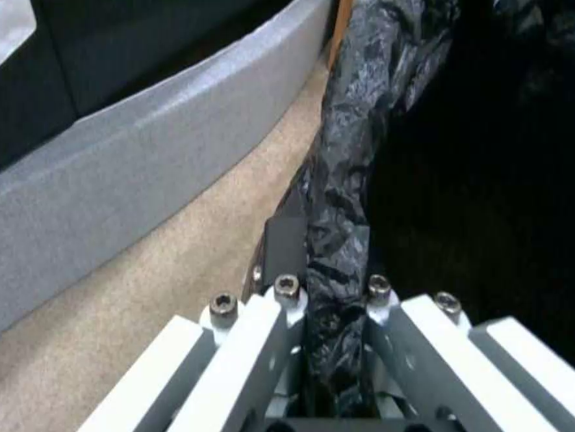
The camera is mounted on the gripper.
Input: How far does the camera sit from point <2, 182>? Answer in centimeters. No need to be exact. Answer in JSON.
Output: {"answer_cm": 35}
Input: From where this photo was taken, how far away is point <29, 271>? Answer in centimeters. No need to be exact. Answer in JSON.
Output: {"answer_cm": 42}
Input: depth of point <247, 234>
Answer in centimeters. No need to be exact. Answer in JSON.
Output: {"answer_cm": 59}
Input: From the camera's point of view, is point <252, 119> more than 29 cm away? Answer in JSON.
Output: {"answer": true}
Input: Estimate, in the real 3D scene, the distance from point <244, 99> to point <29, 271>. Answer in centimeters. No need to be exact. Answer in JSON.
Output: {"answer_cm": 39}
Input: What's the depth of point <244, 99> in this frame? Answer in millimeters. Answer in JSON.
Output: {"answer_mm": 604}
